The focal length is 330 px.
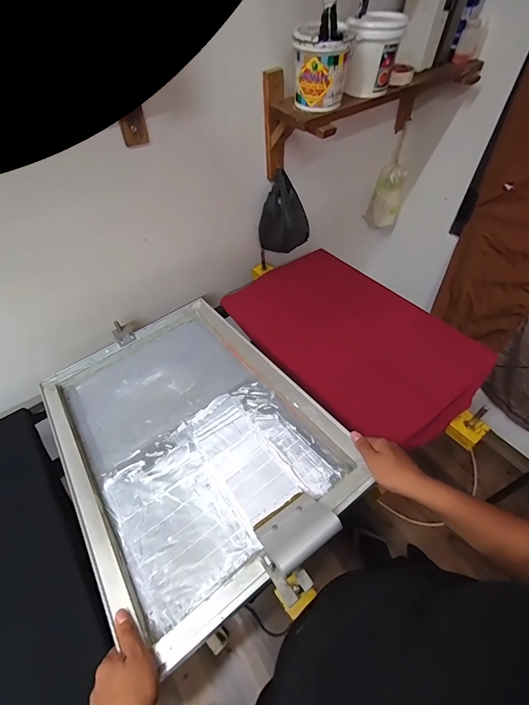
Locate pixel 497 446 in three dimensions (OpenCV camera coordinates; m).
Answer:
(1.050, 0.427, 1.532)

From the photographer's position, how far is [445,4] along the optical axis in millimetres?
772

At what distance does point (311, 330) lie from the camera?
1033mm

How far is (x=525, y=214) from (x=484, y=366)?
0.547 metres

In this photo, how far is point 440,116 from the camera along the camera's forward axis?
3.382 ft

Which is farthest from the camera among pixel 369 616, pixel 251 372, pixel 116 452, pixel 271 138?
pixel 271 138

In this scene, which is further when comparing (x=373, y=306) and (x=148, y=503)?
(x=373, y=306)

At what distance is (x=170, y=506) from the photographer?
0.591 m

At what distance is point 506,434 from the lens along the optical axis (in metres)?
1.531

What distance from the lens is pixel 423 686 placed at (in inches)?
12.85

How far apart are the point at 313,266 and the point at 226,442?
0.619m

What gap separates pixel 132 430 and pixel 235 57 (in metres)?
0.869

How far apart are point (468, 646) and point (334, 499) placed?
23.9 cm

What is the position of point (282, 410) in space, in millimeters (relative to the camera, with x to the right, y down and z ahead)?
(37, 122, 697)

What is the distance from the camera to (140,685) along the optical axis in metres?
0.387

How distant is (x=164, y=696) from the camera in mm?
1072

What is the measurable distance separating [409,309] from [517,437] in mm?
1067

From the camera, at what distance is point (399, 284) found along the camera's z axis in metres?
1.486

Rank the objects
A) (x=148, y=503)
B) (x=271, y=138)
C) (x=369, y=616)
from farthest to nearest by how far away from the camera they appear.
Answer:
(x=271, y=138), (x=148, y=503), (x=369, y=616)

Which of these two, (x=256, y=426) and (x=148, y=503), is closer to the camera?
(x=148, y=503)

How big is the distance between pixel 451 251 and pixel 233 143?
0.878 m

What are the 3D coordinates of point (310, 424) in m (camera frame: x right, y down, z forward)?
(0.090, 0.142, 0.659)

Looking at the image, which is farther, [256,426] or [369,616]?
[256,426]
